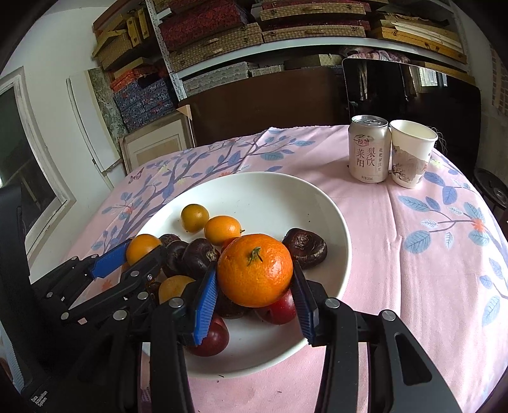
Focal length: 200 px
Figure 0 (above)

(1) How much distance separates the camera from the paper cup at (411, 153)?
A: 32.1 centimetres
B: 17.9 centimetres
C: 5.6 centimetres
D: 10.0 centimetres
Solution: B
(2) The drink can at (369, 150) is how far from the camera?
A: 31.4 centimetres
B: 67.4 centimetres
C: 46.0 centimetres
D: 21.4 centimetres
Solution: D
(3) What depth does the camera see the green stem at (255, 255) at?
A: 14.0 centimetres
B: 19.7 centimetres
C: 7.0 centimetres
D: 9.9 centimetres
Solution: D
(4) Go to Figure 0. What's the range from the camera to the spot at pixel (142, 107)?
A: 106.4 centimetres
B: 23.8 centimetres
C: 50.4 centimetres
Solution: A
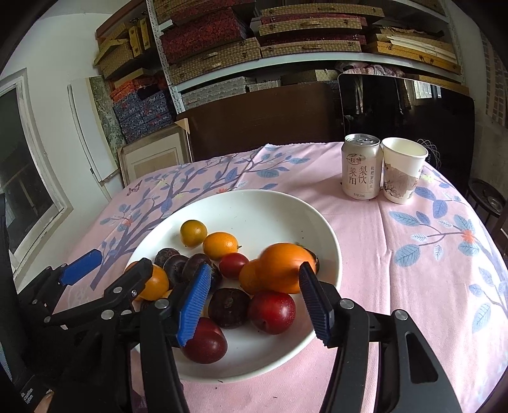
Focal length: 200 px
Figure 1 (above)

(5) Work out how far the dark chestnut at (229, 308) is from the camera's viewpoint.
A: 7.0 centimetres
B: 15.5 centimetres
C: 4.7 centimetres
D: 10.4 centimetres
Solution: B
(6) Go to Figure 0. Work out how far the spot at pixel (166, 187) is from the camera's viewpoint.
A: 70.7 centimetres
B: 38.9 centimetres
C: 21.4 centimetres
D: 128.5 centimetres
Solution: B
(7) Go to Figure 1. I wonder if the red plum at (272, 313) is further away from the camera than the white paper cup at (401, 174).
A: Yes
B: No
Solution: B
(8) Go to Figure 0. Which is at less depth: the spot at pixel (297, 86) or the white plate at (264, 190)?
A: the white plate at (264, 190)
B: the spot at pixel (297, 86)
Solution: A
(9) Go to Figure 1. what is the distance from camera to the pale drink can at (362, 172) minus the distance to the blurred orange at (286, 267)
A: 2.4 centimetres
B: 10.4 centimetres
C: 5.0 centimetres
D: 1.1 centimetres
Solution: B
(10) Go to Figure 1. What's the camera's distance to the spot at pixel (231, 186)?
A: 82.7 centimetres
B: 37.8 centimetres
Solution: B
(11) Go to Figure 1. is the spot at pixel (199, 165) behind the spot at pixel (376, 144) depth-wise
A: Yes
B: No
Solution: A
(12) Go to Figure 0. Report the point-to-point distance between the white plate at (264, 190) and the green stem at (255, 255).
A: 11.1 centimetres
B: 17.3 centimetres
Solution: B
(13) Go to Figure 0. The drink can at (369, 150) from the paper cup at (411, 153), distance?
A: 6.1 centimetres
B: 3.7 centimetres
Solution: A
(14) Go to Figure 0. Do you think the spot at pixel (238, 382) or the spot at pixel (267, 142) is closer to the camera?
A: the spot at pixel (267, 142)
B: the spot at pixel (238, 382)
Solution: B
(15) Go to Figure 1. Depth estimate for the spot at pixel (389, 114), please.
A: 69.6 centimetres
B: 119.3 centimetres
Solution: A
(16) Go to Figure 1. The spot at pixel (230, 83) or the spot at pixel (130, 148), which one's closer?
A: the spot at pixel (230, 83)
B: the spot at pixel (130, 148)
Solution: A
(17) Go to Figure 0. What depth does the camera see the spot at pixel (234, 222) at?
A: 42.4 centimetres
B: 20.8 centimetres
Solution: B
